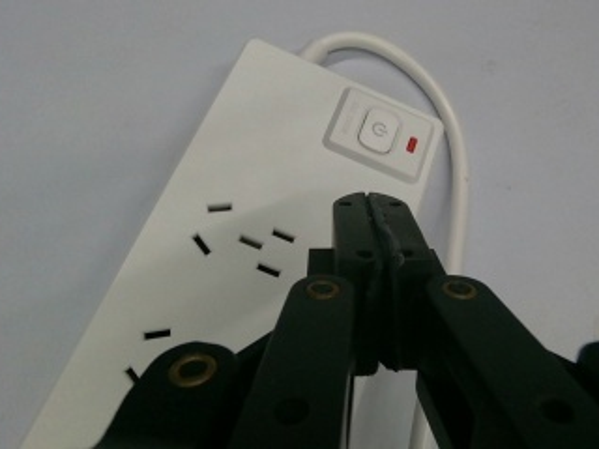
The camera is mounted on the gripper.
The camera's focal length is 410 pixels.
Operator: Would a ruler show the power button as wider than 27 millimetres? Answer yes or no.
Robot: No
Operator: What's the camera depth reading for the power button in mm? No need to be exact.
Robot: Roughly 155 millimetres.
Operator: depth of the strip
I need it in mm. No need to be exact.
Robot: 132 millimetres.
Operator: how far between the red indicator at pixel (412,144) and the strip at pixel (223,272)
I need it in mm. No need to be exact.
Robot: The distance is about 84 millimetres.
